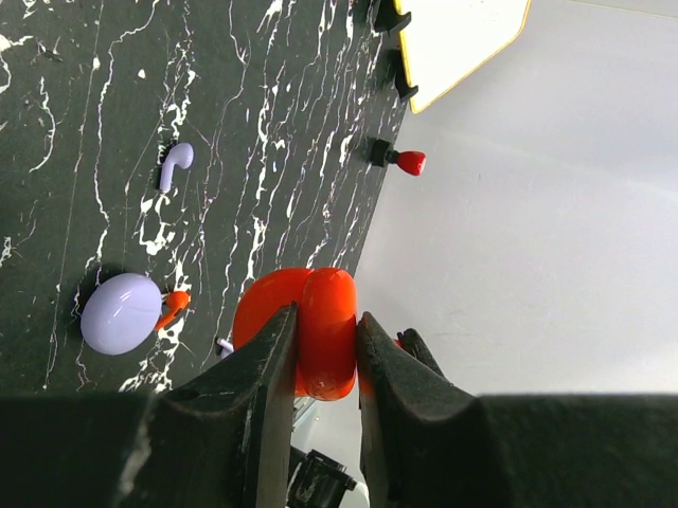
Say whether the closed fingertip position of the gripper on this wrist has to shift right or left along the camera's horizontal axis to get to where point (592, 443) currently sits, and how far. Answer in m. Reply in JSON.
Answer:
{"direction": "right", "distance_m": 0.022}

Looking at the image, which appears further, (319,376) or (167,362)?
(167,362)

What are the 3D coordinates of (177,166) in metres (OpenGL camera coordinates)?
(-0.097, 0.057, -0.261)

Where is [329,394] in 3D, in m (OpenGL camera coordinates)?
(0.000, -0.046, -0.138)

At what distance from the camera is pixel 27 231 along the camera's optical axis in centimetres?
18.7

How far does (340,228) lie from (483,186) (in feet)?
0.942

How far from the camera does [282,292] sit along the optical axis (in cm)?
15.4

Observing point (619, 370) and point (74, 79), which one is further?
point (619, 370)

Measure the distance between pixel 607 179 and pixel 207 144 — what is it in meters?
0.647

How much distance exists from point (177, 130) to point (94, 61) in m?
0.065

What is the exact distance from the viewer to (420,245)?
2.522ft

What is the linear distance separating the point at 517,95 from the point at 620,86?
14.7 centimetres

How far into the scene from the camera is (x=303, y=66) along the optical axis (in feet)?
1.173

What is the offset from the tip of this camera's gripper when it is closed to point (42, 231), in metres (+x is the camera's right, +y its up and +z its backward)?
(-0.134, 0.031, -0.045)

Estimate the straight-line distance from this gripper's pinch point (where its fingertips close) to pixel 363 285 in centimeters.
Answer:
66.6

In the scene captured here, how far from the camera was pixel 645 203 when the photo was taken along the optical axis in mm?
639

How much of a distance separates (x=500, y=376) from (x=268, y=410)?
2.486ft

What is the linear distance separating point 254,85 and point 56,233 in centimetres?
17.4

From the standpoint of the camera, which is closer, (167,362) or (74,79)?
(74,79)

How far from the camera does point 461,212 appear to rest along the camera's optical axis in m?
0.739

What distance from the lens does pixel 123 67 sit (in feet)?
0.666

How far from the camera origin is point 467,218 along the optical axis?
73.6cm

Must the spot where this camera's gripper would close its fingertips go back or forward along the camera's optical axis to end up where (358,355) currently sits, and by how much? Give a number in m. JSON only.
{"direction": "back", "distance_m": 0.024}

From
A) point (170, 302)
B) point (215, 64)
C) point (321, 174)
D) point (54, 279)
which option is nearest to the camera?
point (54, 279)

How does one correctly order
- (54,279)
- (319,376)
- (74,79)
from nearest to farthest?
(319,376), (74,79), (54,279)

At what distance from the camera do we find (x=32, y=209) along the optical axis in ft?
0.609

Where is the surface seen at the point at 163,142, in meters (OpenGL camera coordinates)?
(-0.099, 0.068, -0.243)
